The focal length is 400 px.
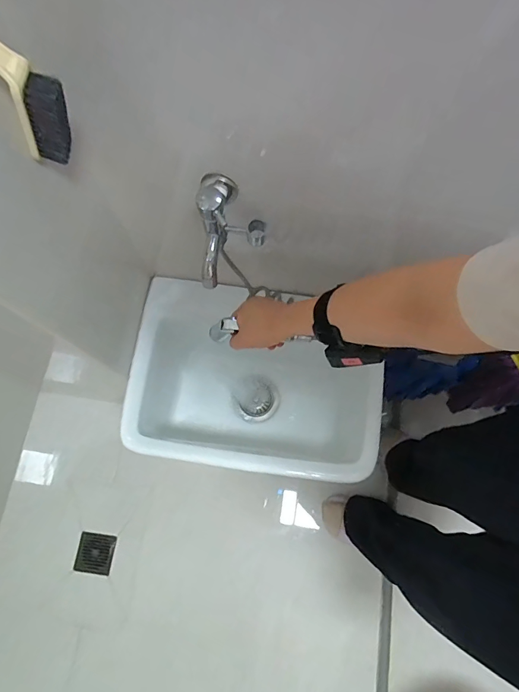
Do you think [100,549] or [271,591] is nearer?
[100,549]

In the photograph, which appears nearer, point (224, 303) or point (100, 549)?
point (224, 303)

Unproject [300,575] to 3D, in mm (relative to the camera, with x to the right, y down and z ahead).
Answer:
(128, 725, 1266)

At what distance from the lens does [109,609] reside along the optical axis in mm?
1239

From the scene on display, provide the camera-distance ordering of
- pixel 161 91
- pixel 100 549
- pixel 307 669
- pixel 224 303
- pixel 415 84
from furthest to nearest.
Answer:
1. pixel 307 669
2. pixel 100 549
3. pixel 224 303
4. pixel 161 91
5. pixel 415 84

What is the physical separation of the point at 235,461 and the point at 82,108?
0.564 metres

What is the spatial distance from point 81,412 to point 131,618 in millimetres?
653

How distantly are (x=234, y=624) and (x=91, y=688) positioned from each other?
460mm

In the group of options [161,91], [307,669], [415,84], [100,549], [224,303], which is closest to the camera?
[415,84]

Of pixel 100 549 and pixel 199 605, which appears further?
pixel 199 605

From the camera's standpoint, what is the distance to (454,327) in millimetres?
316

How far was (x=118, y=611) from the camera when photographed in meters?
1.228

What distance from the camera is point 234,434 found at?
0.962 m

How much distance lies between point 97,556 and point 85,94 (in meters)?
1.130

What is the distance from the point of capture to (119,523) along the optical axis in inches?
47.07

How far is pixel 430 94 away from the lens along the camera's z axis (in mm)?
374

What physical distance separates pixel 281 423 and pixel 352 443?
6.99 inches

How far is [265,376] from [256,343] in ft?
1.472

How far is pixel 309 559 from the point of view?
49.61 inches

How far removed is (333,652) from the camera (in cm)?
124.4

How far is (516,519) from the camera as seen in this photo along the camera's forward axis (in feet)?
1.763

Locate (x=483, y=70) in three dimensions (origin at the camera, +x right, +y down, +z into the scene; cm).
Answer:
(18.5, -22.8, 33.1)

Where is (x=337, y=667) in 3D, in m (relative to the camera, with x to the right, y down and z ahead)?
(0.242, 0.996, 1.242)
